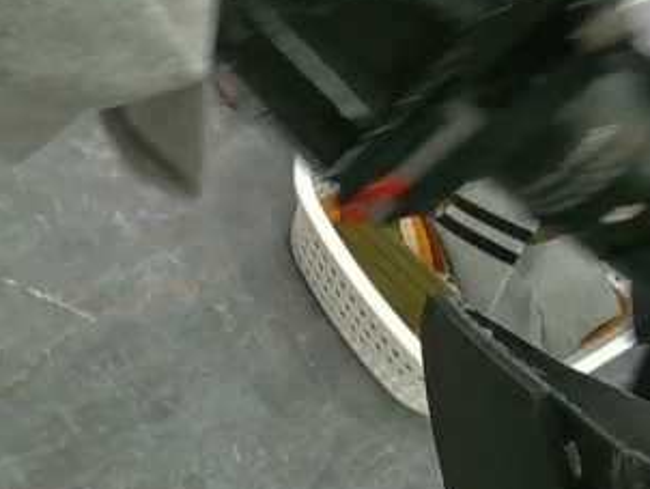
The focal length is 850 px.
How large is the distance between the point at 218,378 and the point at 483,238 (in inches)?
9.28

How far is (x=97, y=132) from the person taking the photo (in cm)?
64.5

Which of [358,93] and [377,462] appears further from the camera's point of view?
[377,462]

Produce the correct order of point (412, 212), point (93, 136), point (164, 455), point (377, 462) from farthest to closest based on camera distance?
point (93, 136), point (377, 462), point (164, 455), point (412, 212)

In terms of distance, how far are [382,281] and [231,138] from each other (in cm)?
17.8

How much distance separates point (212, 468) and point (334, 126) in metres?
0.343

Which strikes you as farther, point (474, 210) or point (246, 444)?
point (474, 210)

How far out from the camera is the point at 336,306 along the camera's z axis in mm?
600

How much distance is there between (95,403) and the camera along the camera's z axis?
0.523 metres

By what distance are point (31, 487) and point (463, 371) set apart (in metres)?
0.419

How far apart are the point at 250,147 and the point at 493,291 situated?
22.4cm

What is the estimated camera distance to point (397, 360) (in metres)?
0.560

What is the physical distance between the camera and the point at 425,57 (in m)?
0.229

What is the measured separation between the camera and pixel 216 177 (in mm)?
663

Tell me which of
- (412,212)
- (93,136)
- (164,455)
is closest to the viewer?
(412,212)

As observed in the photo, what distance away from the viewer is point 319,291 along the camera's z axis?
61.7 cm

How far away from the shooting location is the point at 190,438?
0.535 meters

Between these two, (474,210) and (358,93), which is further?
(474,210)

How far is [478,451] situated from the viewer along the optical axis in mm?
120

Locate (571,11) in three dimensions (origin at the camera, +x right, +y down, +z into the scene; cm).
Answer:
(5.8, -5.6, 20.9)

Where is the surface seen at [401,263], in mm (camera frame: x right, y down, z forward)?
(54, 14, 628)

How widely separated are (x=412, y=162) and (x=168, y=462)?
1.163ft

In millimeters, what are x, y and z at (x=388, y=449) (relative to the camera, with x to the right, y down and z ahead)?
(41, 138, 586)
